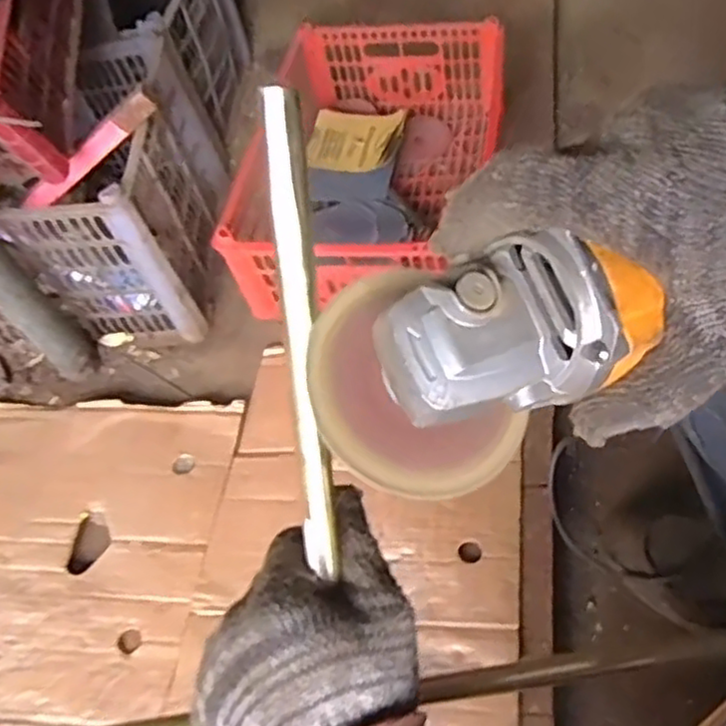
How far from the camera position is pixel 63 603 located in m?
0.773

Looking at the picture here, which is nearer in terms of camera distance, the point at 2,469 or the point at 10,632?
the point at 10,632

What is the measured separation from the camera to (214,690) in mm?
345

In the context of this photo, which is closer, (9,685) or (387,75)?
(9,685)

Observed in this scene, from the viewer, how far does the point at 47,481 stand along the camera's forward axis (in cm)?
85.1

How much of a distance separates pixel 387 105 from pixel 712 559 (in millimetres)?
800

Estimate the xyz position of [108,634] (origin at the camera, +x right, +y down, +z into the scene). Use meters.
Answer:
(-0.248, 0.268, 0.749)

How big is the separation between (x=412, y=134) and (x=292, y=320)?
0.889 meters

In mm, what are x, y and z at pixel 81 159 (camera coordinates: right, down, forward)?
(-309, -228, 818)

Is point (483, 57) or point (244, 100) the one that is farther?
point (244, 100)

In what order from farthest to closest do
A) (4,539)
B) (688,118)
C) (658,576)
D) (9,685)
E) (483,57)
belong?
(483,57)
(4,539)
(9,685)
(658,576)
(688,118)

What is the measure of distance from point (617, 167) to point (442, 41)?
880 mm

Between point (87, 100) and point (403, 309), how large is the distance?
0.869 metres

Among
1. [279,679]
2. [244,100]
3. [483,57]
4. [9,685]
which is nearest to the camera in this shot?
[279,679]

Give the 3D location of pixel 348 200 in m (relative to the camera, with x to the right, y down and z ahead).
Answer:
(-0.018, -0.225, 0.978)

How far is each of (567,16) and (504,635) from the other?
39.64 inches

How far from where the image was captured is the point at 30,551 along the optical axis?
0.810 m

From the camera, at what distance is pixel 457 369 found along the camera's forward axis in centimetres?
24.6

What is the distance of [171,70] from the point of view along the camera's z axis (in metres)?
0.940

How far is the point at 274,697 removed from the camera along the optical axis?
0.326m

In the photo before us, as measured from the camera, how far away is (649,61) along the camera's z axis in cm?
112.4

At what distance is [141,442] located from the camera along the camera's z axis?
2.830 ft

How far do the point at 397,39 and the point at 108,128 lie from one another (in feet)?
1.441
